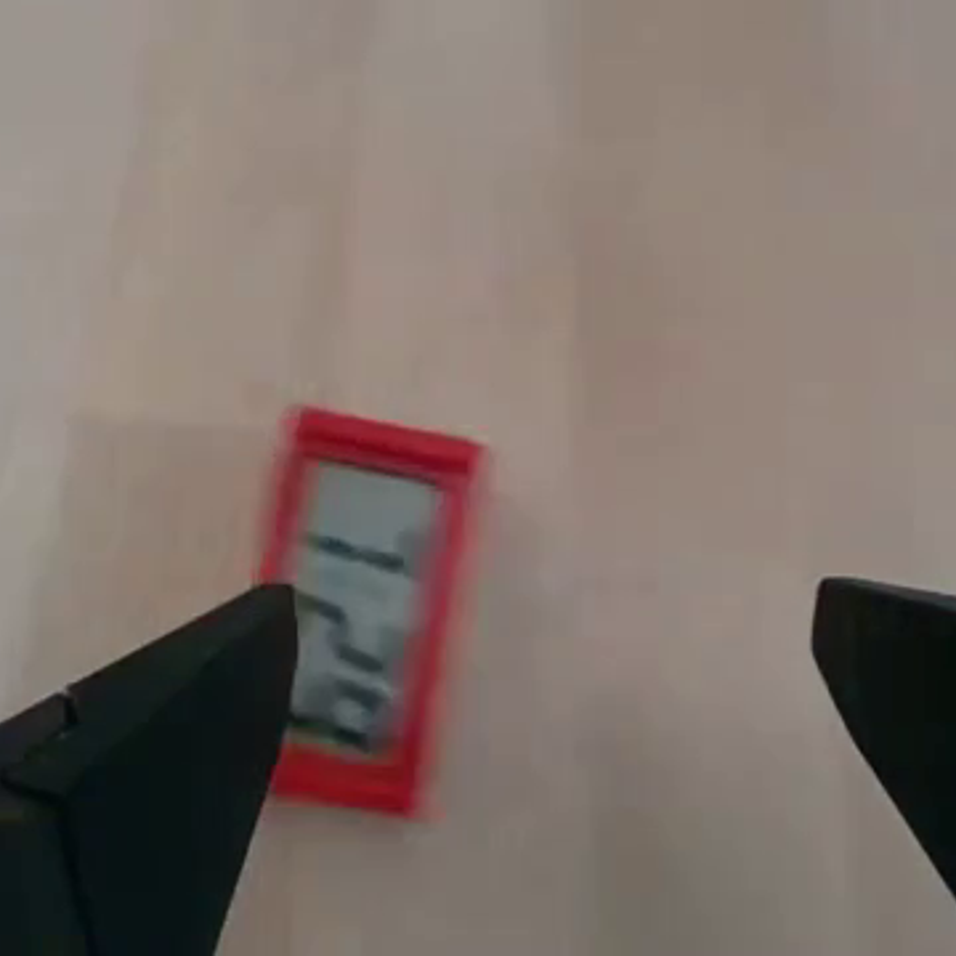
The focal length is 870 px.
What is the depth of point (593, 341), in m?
0.178
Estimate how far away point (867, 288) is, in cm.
19.3
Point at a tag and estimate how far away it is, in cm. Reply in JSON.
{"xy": [365, 604], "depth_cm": 14.1}
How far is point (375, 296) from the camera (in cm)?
17.6
